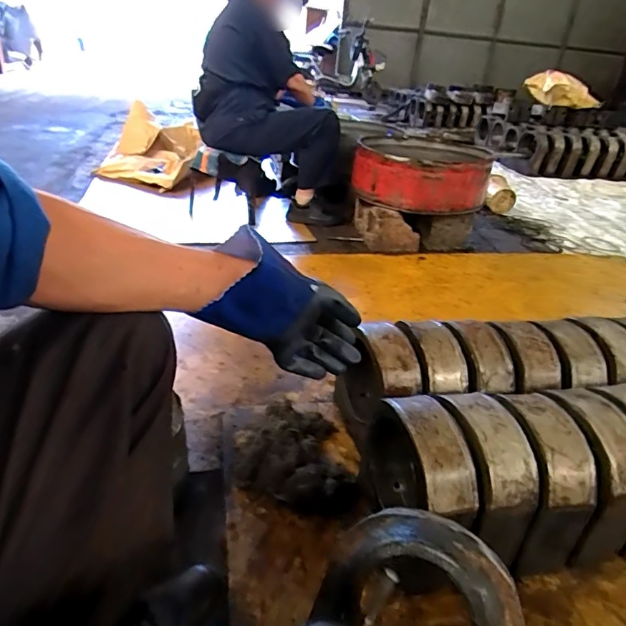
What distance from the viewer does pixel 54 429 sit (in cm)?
39.1

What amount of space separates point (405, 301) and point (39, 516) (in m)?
1.42

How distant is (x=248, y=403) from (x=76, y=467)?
71.4cm

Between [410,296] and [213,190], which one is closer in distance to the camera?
[410,296]

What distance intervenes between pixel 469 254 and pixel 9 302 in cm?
200.2

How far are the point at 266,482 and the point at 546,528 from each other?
1.520 feet

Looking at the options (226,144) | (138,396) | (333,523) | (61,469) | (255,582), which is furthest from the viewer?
(226,144)

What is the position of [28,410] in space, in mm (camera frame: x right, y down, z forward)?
(-230, 79, 387)

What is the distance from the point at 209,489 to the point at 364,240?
1.49 m

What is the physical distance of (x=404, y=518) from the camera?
583 mm

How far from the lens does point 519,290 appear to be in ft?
6.01

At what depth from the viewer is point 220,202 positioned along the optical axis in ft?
8.63

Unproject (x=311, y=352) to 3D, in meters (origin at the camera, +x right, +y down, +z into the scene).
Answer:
(-0.001, 0.051, 0.625)

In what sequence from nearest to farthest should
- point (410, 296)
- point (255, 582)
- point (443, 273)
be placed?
point (255, 582) → point (410, 296) → point (443, 273)

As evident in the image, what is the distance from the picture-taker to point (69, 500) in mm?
409

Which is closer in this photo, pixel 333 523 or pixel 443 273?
pixel 333 523

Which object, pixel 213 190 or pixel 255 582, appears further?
pixel 213 190

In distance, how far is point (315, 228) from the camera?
7.928 ft

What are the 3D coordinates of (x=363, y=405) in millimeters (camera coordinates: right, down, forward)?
(116, 212, 1105)

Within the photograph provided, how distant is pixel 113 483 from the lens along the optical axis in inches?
17.98

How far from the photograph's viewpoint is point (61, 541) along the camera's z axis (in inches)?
16.36

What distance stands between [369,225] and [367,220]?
0.274 feet

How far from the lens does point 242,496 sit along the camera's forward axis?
87.5 cm
